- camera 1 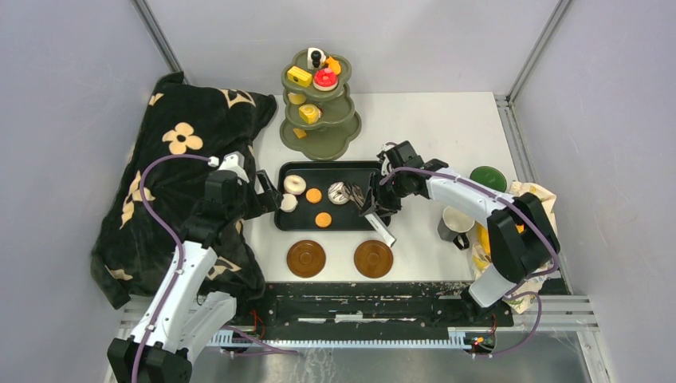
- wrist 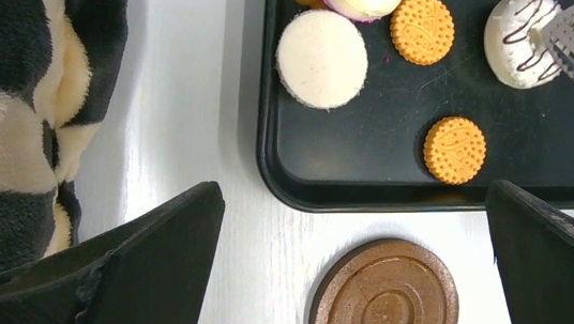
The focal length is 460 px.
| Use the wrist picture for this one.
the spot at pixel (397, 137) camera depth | 31.4cm. |
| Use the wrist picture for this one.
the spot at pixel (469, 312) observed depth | 34.1cm. |
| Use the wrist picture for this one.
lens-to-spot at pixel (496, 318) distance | 34.8cm. |
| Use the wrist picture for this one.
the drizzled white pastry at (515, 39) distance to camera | 29.8cm. |
